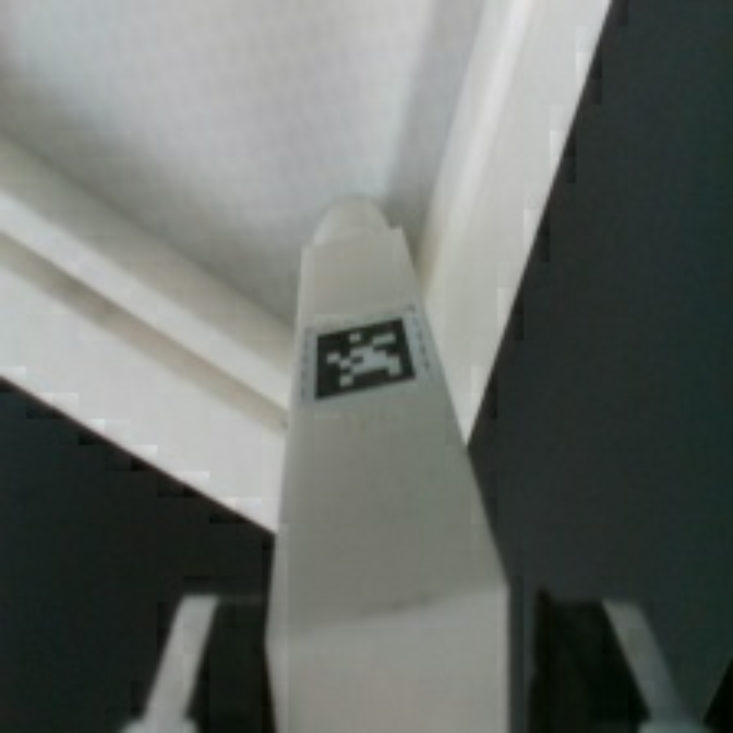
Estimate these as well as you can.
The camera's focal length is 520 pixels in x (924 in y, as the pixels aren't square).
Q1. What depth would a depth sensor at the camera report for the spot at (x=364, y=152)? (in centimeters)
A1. 18.1cm

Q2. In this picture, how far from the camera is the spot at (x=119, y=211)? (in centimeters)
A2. 17.8cm

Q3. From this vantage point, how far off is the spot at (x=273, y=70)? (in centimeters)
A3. 17.3cm

